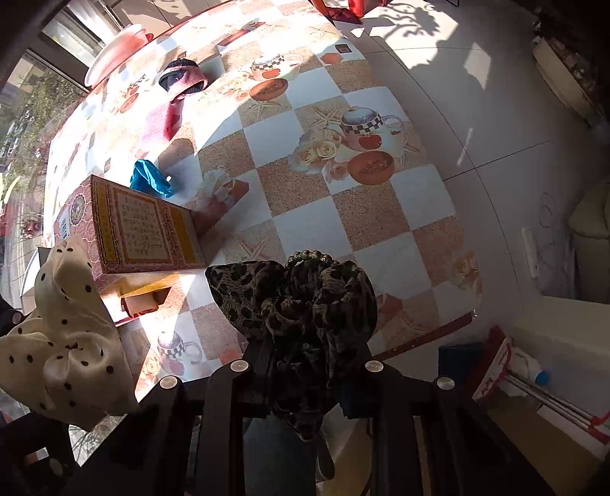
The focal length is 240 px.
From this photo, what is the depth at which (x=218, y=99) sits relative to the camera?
0.255 m

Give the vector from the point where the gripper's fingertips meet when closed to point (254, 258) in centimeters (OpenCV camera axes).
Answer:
(-5.8, -3.9, 11.6)

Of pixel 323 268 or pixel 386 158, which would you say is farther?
pixel 386 158

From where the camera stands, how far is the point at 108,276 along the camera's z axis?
4.37 inches

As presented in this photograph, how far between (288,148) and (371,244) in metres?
0.141

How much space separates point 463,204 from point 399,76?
657 millimetres

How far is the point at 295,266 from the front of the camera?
11.1 centimetres

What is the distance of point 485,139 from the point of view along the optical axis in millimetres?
738

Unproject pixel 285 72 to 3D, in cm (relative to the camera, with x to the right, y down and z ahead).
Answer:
(-3.1, -26.0, 24.7)

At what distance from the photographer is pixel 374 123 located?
234 millimetres

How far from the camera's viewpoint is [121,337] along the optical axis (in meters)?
0.261

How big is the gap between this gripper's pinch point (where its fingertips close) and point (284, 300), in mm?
36

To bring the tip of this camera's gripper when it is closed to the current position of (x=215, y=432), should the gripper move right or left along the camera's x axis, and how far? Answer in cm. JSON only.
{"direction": "left", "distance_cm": 2.6}

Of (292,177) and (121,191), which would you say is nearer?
(121,191)

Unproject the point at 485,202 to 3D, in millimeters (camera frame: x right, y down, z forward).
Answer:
(730, -238, 740)

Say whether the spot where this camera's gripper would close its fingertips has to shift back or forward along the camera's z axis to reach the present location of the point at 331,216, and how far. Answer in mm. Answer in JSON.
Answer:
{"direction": "forward", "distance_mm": 108}

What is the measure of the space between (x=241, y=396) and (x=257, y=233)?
0.637 feet

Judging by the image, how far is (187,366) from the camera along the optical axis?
0.808ft

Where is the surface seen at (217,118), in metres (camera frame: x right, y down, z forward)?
(-0.120, -0.189, 0.254)

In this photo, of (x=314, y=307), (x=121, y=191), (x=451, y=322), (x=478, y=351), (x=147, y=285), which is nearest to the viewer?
(x=314, y=307)

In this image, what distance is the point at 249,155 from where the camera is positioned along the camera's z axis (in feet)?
0.814

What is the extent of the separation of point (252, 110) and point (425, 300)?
12.00 inches

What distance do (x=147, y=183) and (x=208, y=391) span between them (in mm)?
278

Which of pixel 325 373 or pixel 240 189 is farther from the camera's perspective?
pixel 240 189

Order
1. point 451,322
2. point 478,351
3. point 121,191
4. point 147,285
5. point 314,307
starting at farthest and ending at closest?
point 478,351
point 451,322
point 147,285
point 121,191
point 314,307

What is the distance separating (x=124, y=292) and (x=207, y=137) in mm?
212

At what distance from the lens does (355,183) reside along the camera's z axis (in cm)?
23.6
